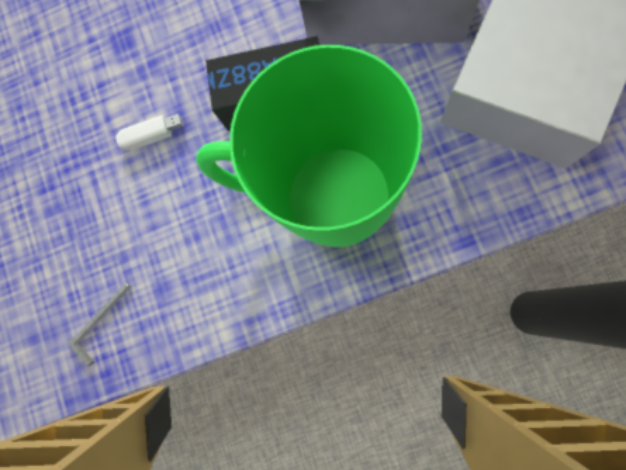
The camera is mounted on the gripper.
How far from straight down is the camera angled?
13 deg
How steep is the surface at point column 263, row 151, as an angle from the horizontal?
86 deg
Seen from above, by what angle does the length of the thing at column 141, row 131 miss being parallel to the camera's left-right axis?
17 deg
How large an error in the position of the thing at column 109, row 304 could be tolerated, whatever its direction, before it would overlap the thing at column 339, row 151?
112 millimeters
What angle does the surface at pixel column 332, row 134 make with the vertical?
7 deg
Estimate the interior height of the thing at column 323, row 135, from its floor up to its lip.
107 millimeters
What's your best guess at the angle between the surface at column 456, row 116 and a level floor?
90 deg
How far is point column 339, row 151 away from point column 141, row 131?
152 millimeters
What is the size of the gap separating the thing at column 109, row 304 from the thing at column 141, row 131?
104 millimeters
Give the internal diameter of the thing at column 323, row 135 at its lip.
89 millimeters
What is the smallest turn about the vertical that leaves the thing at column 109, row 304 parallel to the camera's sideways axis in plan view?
46 deg
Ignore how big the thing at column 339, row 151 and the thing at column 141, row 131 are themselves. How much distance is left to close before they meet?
77 millimeters
